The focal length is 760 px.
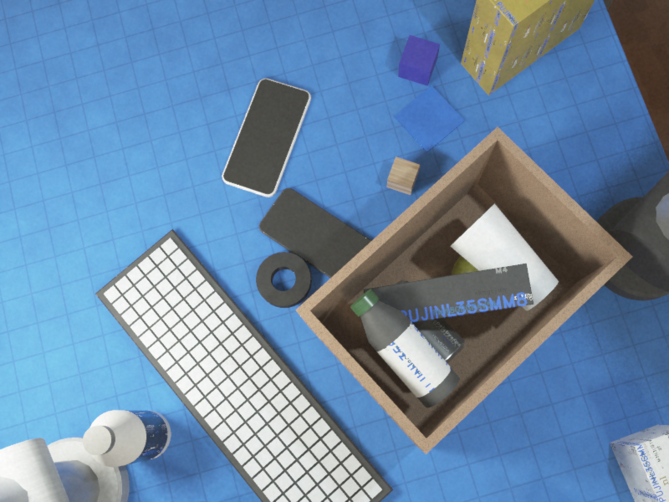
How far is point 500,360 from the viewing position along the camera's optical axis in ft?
2.868

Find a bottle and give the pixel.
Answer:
(405,350)

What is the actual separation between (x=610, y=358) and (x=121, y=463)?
596 millimetres

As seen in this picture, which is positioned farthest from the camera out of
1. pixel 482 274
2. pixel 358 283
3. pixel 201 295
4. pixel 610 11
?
pixel 610 11

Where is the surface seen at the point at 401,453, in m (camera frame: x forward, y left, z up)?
(0.933, -0.083, -0.249)

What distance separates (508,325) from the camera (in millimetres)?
956

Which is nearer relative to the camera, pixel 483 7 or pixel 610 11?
pixel 483 7

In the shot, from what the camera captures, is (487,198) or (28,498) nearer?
(28,498)

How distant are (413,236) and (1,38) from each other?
65.6cm

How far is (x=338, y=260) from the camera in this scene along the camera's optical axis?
3.211ft

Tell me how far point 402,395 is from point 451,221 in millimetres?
233

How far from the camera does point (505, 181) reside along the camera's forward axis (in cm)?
90.6

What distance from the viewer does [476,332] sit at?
3.135ft

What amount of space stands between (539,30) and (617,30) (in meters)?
1.151

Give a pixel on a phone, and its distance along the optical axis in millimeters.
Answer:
[312,233], 988 millimeters

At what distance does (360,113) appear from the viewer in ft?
3.372

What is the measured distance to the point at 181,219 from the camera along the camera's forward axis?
1010mm

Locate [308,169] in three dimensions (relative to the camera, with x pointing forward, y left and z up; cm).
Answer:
(101.5, 3.5, 10.9)

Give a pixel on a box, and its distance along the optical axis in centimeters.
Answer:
[459,293], 82.7 centimeters

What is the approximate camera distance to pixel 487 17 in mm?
878
